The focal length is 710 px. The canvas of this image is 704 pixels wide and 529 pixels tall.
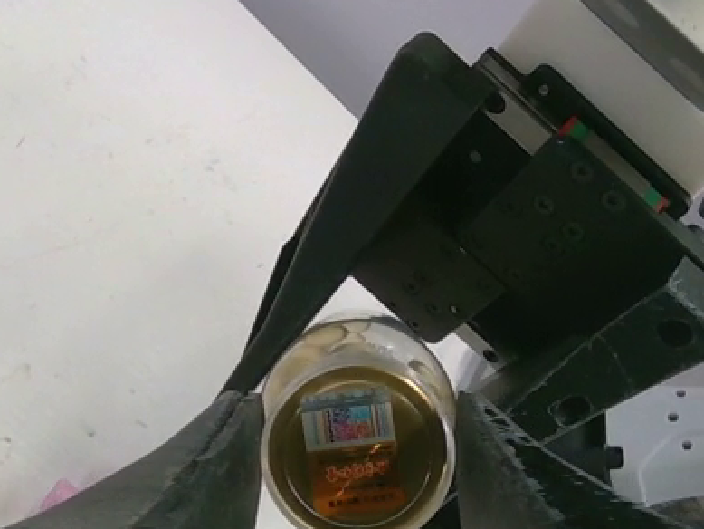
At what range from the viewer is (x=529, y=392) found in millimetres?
177

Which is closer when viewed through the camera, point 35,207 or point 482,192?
point 482,192

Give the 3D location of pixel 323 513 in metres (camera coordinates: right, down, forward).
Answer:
(-0.006, 0.050, 0.138)

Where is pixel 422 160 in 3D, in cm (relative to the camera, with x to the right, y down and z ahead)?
(1.6, -2.4, 16.7)

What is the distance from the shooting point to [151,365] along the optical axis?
0.428m

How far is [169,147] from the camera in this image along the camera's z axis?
52.4 cm

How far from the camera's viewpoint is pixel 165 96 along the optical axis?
1.803 ft

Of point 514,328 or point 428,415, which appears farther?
point 514,328

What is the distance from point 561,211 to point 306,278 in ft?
0.215

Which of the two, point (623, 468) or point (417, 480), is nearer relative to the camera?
point (417, 480)

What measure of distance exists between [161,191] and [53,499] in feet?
0.737

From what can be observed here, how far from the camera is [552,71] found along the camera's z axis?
167 millimetres

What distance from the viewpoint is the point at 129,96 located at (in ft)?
1.732

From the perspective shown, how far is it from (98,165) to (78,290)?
98 mm

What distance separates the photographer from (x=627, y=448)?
1.271 ft

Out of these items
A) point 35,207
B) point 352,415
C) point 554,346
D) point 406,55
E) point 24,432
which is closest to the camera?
point 352,415

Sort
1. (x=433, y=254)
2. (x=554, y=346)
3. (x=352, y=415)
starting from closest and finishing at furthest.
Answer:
(x=352, y=415) < (x=554, y=346) < (x=433, y=254)

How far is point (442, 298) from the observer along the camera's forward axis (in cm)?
21.9

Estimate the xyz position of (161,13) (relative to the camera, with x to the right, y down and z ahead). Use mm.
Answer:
(-155, -203, 594)

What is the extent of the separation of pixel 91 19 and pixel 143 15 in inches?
1.88

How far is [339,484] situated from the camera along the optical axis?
0.137m

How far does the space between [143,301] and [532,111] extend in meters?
0.332
